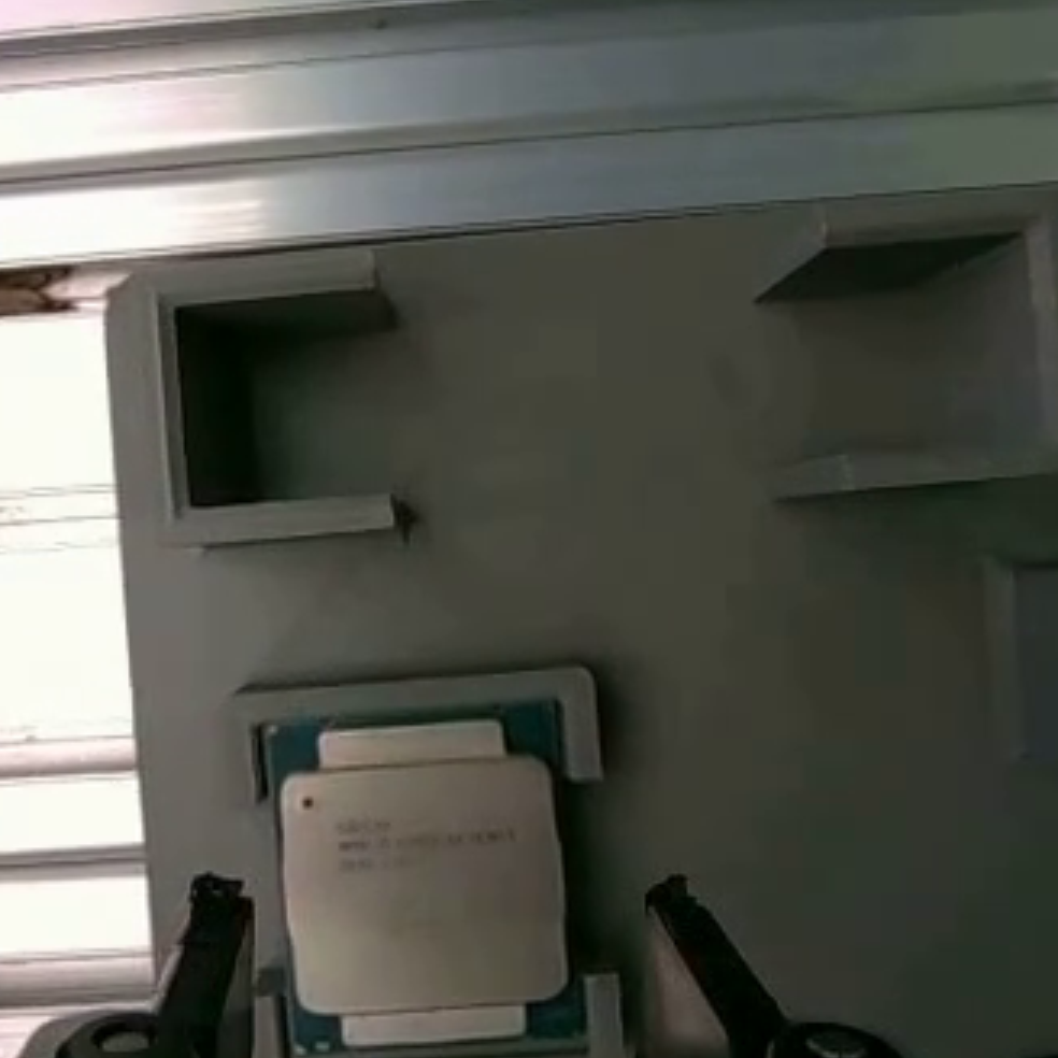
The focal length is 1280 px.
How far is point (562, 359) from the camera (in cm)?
21.0
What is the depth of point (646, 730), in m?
0.208
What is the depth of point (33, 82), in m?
0.224
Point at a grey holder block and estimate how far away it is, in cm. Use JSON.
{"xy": [940, 320], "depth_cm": 19.9}
